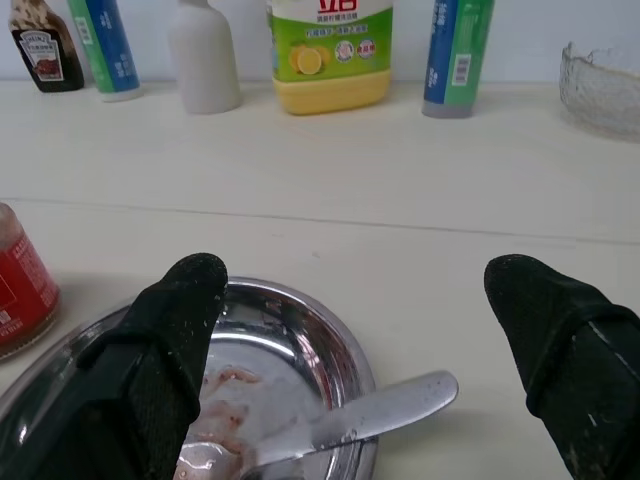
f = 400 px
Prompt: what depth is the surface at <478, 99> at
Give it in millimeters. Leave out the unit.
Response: 493

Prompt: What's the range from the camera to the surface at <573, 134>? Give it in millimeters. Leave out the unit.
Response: 393

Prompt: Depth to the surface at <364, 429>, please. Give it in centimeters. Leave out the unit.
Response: 13.2

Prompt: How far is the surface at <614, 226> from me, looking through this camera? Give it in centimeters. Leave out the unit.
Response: 26.5

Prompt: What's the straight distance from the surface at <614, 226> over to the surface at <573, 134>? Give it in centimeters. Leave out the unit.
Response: 17.1

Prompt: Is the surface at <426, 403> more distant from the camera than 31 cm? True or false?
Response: False

